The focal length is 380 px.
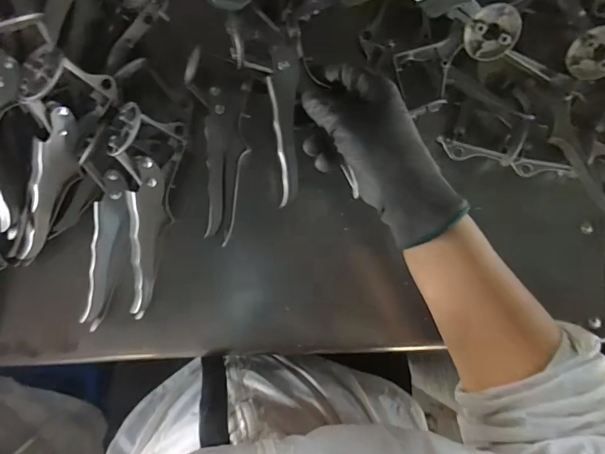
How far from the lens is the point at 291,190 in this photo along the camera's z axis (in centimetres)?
30.8

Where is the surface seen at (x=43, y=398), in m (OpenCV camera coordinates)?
(-0.605, 0.401, 0.869)

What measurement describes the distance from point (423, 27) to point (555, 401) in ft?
1.052

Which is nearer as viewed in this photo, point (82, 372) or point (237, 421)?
point (237, 421)

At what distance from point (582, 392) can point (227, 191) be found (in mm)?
295

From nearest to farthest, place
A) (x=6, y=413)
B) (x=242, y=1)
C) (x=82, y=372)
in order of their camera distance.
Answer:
(x=242, y=1)
(x=6, y=413)
(x=82, y=372)

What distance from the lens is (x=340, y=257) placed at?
0.436m

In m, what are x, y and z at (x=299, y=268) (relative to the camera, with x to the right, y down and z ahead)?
(-0.004, 0.047, 0.440)

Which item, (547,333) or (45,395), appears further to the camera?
(45,395)

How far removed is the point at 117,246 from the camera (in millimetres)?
327

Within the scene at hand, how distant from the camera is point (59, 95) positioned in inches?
11.88

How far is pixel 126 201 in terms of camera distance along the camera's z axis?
12.65 inches

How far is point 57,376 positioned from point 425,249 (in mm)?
1081

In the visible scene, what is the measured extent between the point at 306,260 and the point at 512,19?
29.2 centimetres

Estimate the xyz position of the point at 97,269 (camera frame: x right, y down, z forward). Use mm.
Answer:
(-176, 37, 322)

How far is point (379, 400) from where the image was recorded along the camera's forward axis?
1.273ft

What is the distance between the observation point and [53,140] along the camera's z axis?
284 mm

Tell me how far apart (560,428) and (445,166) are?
23.1cm

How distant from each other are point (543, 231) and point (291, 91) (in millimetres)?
310

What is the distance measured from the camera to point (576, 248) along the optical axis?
1.343 feet

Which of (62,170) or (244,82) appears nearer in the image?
(62,170)

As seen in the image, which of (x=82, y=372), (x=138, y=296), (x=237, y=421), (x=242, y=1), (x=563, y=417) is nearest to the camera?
(x=242, y=1)

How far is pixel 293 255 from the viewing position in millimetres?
438
